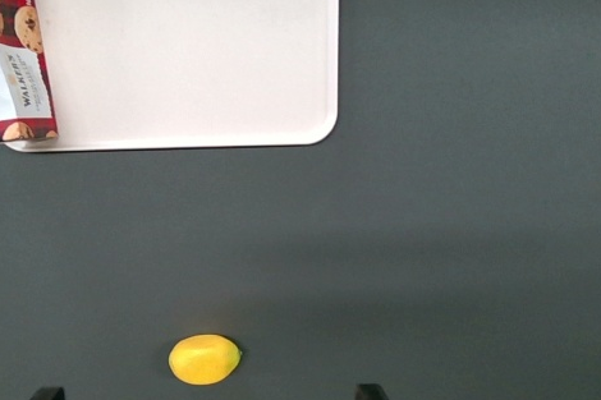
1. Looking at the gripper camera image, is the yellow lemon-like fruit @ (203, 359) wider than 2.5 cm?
Yes
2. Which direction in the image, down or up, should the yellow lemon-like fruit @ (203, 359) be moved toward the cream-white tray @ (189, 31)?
up
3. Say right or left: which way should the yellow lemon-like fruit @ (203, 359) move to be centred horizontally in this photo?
right
